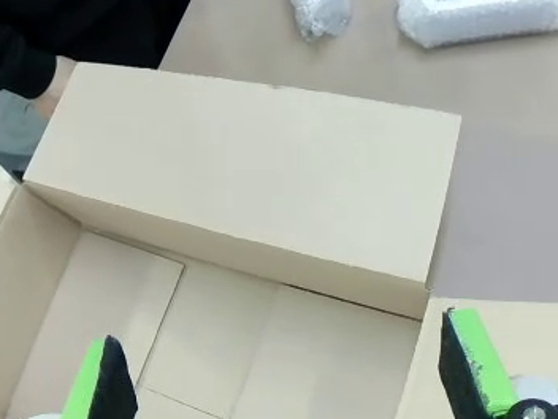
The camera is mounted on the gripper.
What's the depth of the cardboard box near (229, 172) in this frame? 0.410 m
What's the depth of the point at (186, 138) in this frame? 0.429 m
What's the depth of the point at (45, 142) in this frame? 0.467 m
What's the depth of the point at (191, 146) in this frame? 0.425 m
